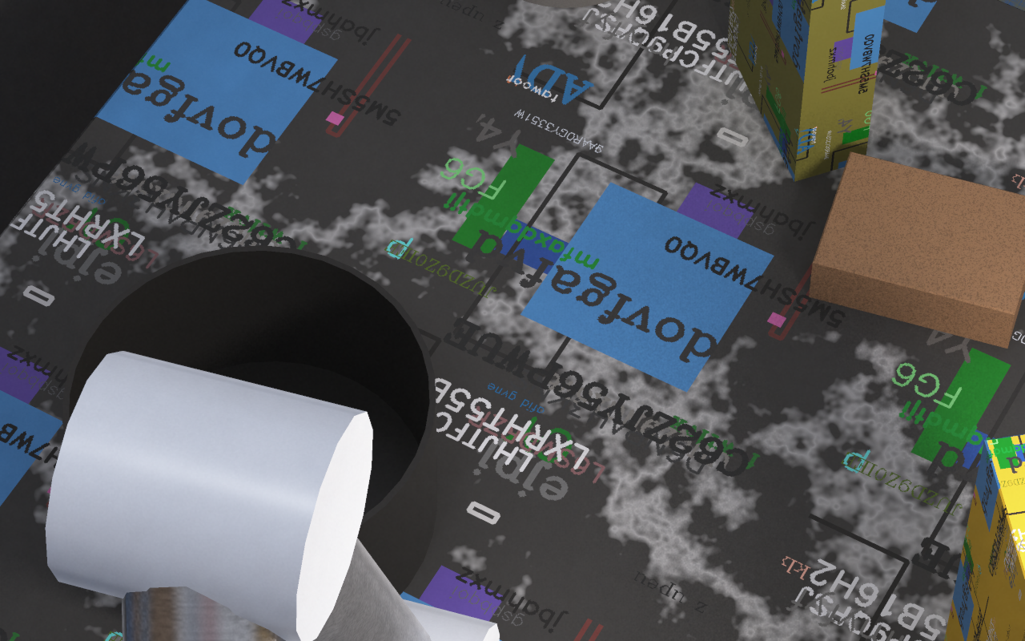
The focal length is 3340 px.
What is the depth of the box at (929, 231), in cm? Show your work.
Actual size ≈ 7.7 cm
Opposite edges: (907, 321), (944, 175)
Apparent size = √((944 - 907)² + (321 - 175)²) = 151 px
Distance = focal length × actual size / apparent size = 3340 × 7.7 / 151 = 170.3 cm
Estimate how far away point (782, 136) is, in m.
1.695
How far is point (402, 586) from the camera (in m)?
1.565
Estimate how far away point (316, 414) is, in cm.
97.5
